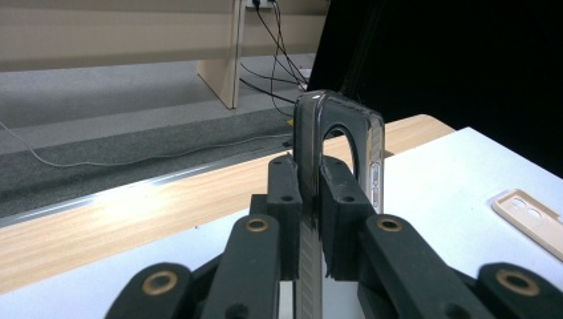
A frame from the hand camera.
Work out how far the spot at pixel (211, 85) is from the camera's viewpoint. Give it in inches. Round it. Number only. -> 74
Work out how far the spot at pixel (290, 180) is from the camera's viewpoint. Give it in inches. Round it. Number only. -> 4
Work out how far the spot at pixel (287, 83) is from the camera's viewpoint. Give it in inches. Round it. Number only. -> 84
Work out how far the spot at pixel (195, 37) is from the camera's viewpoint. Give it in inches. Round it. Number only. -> 56
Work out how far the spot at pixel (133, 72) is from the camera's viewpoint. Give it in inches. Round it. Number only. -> 77
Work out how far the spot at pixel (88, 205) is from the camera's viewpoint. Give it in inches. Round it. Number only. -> 13
